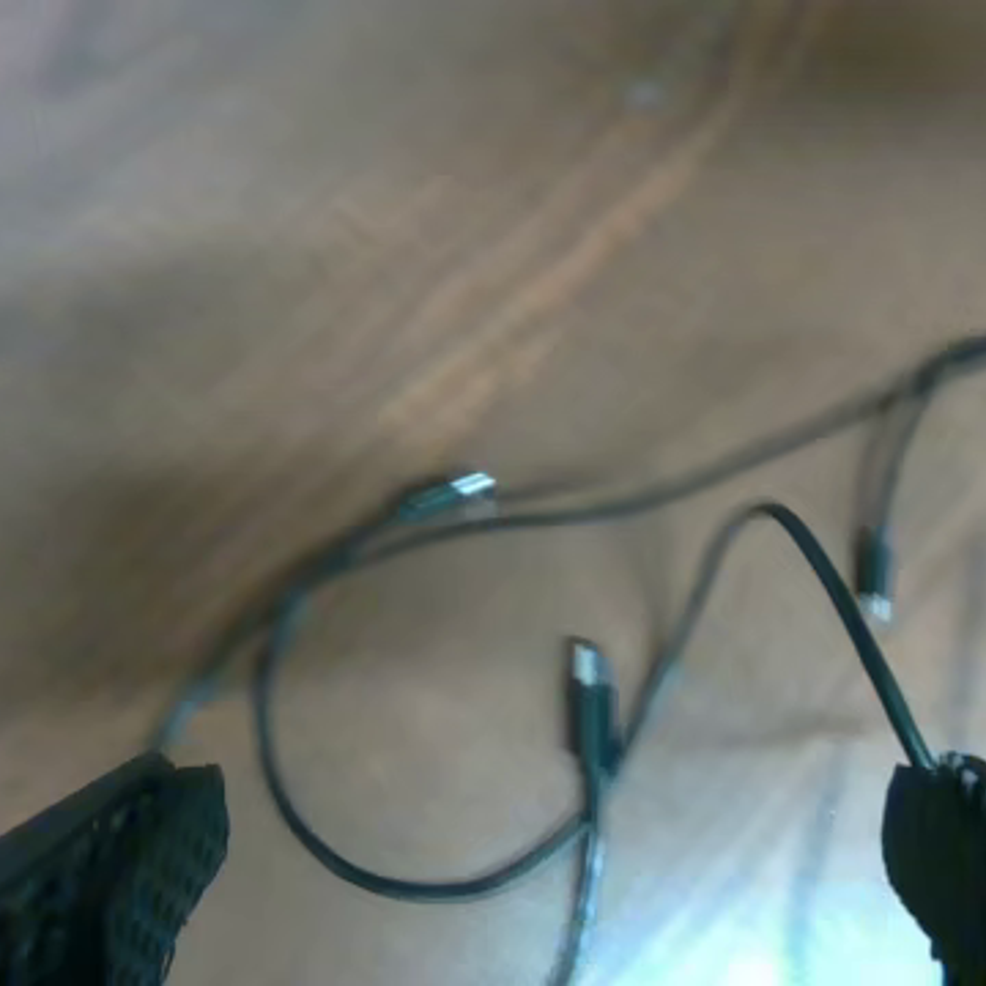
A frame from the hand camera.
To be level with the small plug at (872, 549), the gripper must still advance 22.9 cm.
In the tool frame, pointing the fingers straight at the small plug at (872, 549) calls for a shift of 12.1 cm right and 9.8 cm down.
